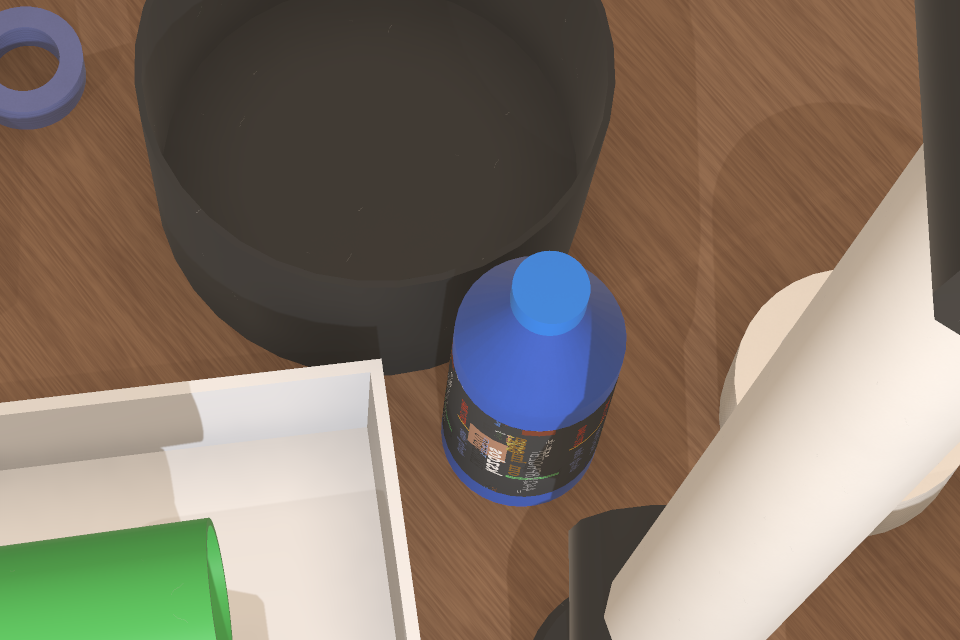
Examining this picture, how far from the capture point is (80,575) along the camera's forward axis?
1054mm

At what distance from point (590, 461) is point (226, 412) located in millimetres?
161

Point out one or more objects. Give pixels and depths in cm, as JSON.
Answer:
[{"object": "bottle", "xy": [531, 378], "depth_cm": 107.8}]

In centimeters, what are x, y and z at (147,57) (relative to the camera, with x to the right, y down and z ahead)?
(-14.0, -11.1, 116.3)

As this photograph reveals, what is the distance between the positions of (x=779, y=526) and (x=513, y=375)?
0.853ft

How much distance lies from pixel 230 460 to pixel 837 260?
11.39 inches

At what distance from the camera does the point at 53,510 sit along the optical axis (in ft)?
3.898

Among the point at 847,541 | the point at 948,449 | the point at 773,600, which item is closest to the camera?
the point at 948,449

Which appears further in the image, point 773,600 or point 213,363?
point 213,363

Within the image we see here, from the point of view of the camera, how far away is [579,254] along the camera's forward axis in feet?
4.092

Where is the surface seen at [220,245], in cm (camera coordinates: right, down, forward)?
(-10.6, -3.0, 113.0)

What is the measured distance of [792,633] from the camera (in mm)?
1191

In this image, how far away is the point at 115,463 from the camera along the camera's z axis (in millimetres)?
1197

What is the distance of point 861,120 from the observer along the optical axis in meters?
1.279

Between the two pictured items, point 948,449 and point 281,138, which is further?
point 281,138

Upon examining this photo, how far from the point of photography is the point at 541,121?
126.5 cm

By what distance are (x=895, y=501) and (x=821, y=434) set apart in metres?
0.059

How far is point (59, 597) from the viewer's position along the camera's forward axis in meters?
1.050
